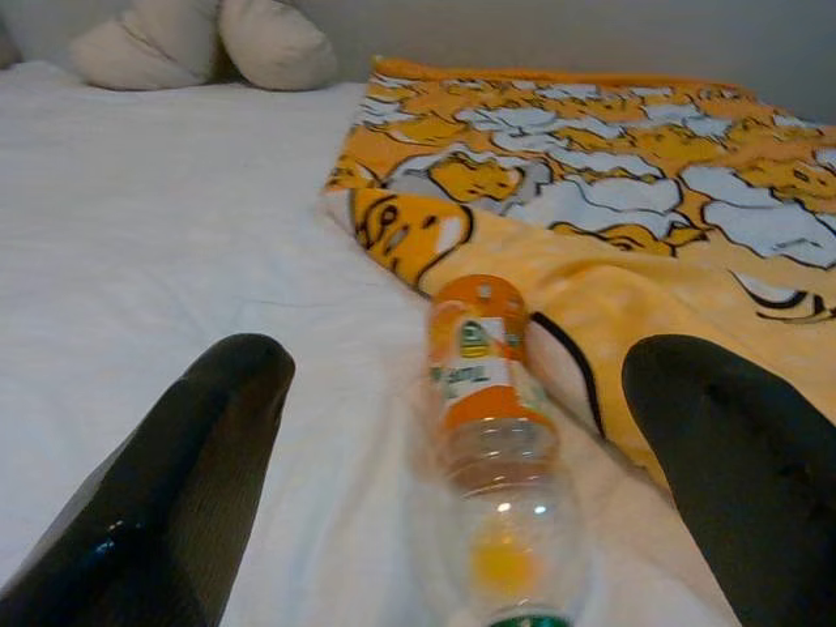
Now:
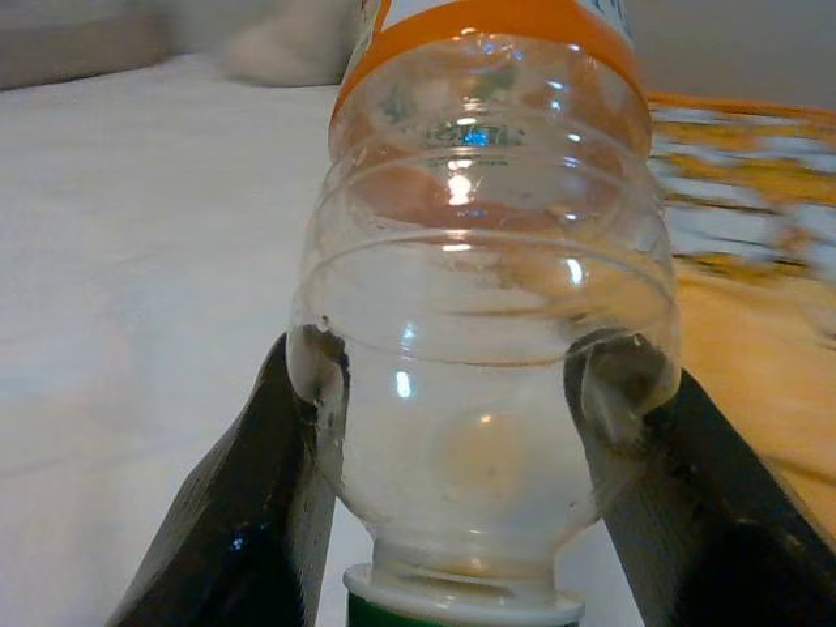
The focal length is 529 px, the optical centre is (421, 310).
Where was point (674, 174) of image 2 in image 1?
[578, 149]
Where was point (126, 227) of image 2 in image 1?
out of view
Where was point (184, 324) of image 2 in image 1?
[19, 383]
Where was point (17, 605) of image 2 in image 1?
out of view
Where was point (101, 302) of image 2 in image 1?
out of view
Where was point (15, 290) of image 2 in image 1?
out of view
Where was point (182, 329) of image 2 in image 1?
[14, 391]
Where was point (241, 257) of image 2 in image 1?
[99, 288]
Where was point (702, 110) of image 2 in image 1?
[594, 86]
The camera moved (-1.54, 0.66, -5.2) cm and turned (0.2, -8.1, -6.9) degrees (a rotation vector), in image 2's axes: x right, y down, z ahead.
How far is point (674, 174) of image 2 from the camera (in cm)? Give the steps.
Same point in image 1: (578, 149)
Lens distortion: small
Without the rotation = (578, 149) rotated by (-0.2, 8.1, 6.9) degrees = (683, 168)
Parallax in x = 683 − 674 = 9 px, too small to triangulate
Depth ≈ 68.0 cm
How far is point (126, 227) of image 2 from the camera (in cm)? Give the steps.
Same point in image 1: out of view, so can't triangulate
Depth ≈ 48.3 cm
